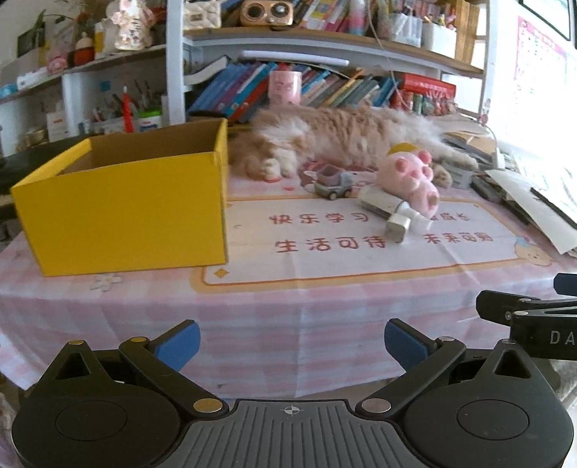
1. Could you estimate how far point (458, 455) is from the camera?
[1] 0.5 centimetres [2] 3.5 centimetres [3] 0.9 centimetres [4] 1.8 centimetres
[2] 3.5 centimetres
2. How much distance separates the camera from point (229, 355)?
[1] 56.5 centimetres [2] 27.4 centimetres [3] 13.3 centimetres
[2] 27.4 centimetres
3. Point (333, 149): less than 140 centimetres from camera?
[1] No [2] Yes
[2] Yes
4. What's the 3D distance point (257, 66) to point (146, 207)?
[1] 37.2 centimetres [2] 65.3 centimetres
[2] 65.3 centimetres
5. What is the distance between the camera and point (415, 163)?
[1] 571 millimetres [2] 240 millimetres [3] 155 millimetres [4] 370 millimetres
[4] 370 millimetres
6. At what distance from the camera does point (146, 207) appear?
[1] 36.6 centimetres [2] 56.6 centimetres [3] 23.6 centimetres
[3] 23.6 centimetres
